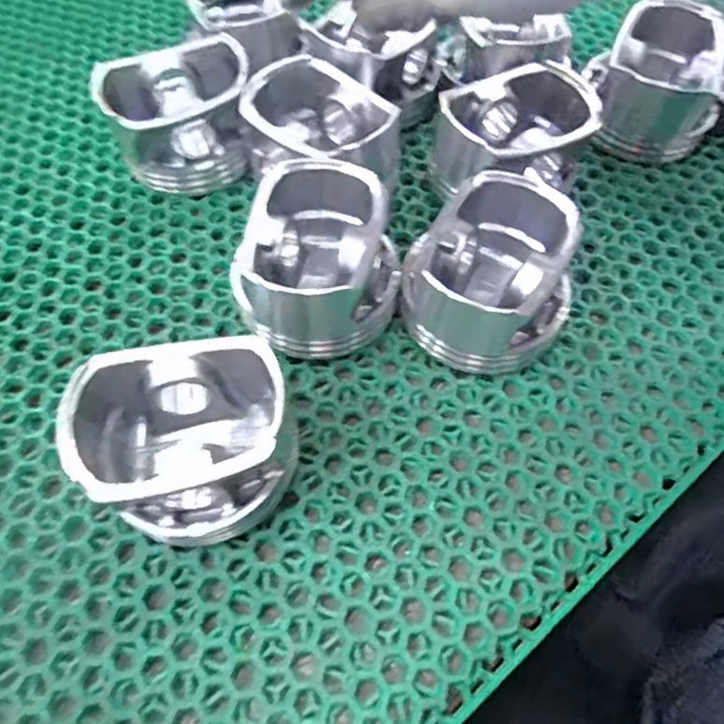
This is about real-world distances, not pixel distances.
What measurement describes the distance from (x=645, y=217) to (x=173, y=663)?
30.1 centimetres

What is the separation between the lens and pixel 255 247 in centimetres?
25.2

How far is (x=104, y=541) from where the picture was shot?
233mm

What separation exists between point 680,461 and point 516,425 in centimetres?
6.8

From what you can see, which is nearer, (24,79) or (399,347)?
(399,347)

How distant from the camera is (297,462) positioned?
24.9cm

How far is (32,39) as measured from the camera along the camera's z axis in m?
0.389

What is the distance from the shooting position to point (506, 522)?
240 millimetres

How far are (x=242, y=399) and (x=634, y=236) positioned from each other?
215mm

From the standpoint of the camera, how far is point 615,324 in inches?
11.29

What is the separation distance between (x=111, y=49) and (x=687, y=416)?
15.61 inches

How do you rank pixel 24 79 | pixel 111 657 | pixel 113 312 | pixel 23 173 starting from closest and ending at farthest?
pixel 111 657 < pixel 113 312 < pixel 23 173 < pixel 24 79

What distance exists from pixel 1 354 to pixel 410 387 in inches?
7.25

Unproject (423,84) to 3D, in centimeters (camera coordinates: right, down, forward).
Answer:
(3.4, -15.6, 34.1)

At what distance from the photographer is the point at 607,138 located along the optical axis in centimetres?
33.7

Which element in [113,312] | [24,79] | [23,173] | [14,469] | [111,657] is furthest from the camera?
[24,79]

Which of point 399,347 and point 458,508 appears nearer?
point 458,508

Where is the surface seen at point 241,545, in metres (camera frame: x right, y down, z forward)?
(-0.046, 0.071, 0.234)

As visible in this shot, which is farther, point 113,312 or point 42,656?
point 113,312

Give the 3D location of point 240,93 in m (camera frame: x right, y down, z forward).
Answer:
(-0.059, -0.131, 0.294)

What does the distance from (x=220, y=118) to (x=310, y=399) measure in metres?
0.153

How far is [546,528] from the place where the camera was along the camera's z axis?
0.237m

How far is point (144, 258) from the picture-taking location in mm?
302
